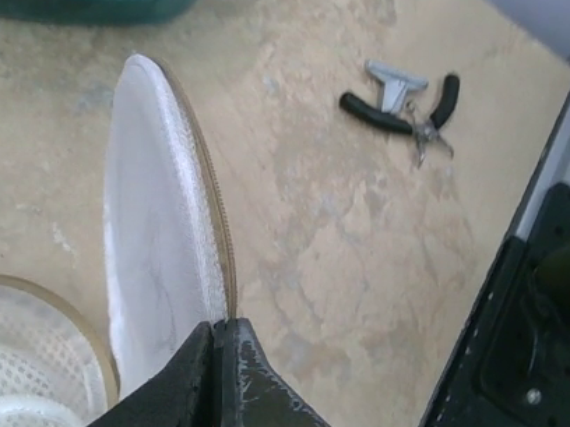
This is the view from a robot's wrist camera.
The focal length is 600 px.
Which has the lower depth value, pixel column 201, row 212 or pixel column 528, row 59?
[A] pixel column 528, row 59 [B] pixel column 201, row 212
B
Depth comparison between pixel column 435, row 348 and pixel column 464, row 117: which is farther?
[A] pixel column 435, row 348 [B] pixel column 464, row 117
B
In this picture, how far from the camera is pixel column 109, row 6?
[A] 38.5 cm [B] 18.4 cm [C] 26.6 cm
A
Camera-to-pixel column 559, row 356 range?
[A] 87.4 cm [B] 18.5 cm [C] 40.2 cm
C
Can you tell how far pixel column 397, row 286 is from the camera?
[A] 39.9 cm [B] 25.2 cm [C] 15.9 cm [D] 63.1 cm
A
